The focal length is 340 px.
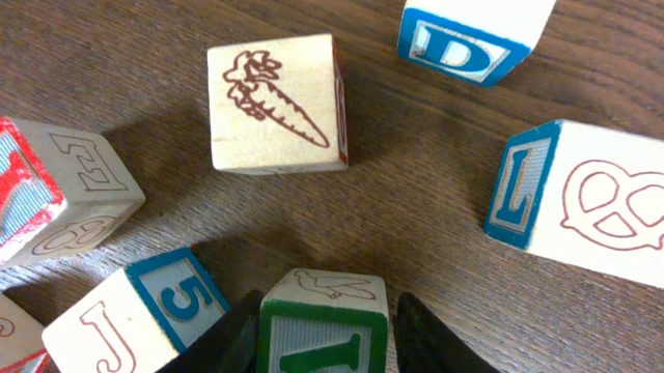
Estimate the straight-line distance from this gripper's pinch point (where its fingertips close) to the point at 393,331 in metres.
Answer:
0.025

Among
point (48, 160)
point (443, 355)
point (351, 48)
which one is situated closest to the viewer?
point (443, 355)

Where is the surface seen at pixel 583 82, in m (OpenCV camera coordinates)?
(0.077, -0.031, 0.101)

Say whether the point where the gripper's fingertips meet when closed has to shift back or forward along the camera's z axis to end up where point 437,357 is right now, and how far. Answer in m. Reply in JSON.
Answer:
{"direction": "back", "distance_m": 0.032}

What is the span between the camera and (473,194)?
0.341 ft

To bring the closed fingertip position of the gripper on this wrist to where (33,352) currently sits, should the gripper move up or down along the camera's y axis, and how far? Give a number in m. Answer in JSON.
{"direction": "down", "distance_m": 0.021}

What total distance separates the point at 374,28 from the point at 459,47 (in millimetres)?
32

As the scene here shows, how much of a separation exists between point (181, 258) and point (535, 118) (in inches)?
4.66

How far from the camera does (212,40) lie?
0.379 ft

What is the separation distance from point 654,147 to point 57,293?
0.593ft

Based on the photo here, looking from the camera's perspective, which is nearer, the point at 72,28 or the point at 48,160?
the point at 48,160

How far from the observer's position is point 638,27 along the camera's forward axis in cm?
9.9

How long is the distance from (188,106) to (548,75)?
0.117 metres

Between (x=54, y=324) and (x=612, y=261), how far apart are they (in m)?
0.133

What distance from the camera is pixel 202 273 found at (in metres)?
0.110

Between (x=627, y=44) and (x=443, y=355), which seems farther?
(x=627, y=44)

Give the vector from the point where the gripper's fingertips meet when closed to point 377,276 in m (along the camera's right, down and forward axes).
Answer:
(0.016, -0.006, 0.012)

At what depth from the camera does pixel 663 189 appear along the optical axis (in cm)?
6.9

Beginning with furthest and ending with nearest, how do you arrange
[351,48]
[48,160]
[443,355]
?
[351,48] → [48,160] → [443,355]

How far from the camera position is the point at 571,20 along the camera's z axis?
101 millimetres

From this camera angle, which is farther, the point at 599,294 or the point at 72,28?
the point at 72,28

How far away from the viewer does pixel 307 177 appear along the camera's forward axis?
11.1cm

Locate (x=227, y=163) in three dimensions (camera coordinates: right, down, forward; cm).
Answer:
(-2.4, -0.5, 8.1)

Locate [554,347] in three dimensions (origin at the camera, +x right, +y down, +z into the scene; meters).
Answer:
(0.068, 0.049, 0.101)

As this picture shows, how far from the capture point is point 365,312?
0.074m

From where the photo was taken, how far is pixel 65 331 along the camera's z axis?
0.282ft

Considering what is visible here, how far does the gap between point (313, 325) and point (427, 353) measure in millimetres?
25
